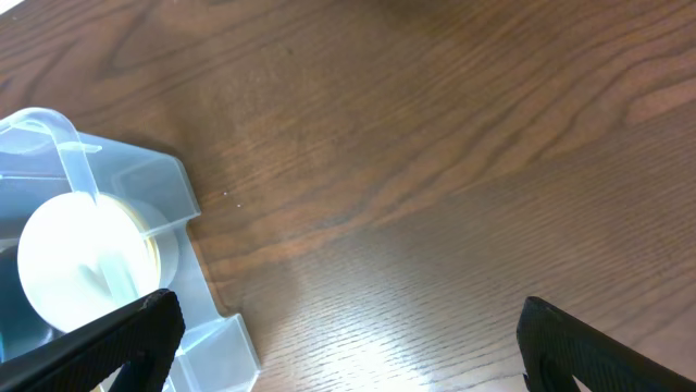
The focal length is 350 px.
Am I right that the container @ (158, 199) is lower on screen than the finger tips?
No.
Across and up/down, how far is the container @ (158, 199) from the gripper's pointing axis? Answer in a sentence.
The in-plane displacement from the gripper axis to the container @ (158, 199) amounts to 17.2 cm left and 6.7 cm down.
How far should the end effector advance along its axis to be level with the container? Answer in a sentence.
Moving straight along its axis, the tool tip reaches the level of the container after 21.8 cm.
